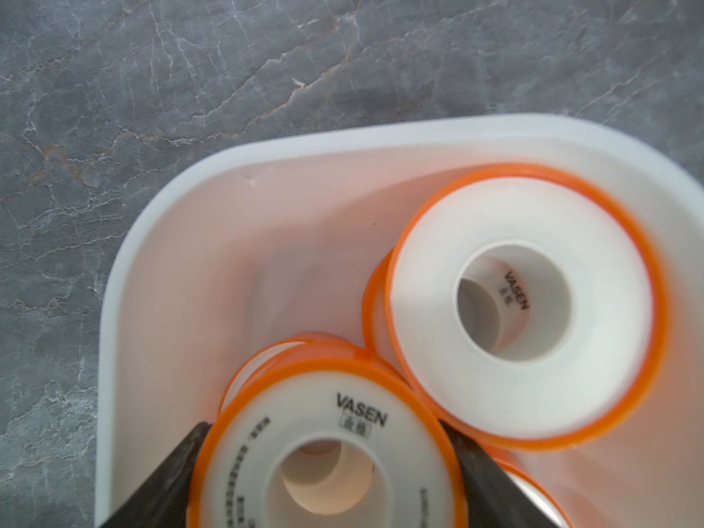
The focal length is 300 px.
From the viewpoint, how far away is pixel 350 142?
0.081 meters

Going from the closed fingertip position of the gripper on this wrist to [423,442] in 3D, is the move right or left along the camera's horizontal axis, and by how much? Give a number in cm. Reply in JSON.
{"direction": "right", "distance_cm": 2.7}

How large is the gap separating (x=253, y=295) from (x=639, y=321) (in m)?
0.134

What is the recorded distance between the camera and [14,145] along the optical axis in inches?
6.21

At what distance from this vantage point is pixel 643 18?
14.6cm

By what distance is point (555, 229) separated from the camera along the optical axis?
0.087m

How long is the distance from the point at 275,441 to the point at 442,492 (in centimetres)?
4.3

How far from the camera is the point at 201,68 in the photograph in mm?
155

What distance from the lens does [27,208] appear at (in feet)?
0.507

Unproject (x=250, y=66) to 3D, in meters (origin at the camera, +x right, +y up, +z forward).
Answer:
(-0.055, 0.099, 0.154)

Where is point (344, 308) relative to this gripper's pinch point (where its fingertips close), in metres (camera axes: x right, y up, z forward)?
(0.005, 0.032, 0.043)

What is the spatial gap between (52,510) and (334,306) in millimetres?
183

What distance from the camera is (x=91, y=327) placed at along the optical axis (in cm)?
14.7

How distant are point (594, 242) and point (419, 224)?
4.6 cm

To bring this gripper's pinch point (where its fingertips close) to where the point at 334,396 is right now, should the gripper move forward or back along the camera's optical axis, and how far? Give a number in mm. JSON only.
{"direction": "back", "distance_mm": 17}

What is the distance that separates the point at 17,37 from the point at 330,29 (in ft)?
0.639

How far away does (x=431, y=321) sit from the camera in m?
0.087

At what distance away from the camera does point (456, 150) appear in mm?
83

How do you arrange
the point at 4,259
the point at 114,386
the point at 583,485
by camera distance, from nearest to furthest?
the point at 114,386
the point at 583,485
the point at 4,259

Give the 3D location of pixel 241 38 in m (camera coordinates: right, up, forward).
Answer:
(-0.060, 0.114, 0.155)

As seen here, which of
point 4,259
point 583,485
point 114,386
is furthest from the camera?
point 4,259

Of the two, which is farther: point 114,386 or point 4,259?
point 4,259

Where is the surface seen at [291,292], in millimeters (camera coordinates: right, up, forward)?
(-30, -13, 139)

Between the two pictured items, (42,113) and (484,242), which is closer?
(484,242)

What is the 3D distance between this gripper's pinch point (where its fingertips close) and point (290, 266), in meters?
0.071
